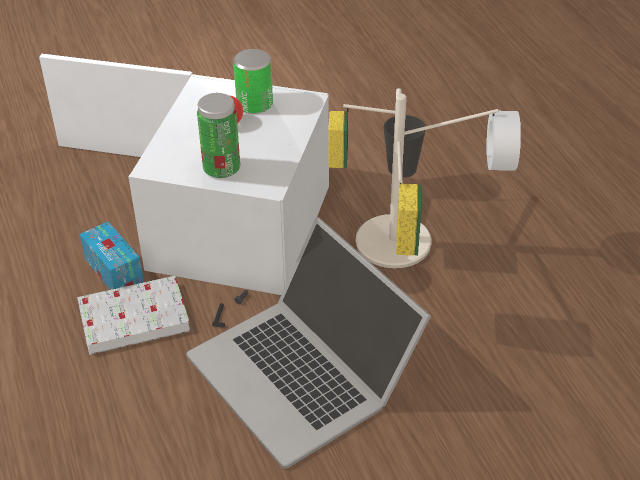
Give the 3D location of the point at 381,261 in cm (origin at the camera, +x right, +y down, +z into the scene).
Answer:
(12.4, 4.3, 210.8)

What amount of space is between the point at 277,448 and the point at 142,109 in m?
0.88

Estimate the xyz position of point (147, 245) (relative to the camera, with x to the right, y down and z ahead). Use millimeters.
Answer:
(-340, 11, 2061)

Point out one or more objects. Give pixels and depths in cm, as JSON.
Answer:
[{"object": "cup", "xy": [410, 144], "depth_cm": 216.3}, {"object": "laptop", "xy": [315, 350], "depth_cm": 193.5}]

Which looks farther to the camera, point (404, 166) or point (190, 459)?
point (404, 166)

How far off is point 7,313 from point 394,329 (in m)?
0.77

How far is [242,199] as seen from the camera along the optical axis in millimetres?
1914

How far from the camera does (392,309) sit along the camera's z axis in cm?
181.9

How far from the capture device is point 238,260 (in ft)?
6.64

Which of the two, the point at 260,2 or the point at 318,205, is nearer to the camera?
the point at 318,205

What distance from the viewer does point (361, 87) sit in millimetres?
2587

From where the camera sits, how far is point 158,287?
2.04 meters

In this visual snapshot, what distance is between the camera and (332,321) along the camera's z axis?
1.92 metres

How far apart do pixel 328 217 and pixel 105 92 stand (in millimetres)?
560

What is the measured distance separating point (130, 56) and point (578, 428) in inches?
59.77

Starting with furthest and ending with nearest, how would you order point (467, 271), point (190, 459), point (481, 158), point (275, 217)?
point (481, 158), point (467, 271), point (275, 217), point (190, 459)

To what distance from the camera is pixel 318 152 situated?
7.008ft

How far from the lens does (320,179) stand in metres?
2.20
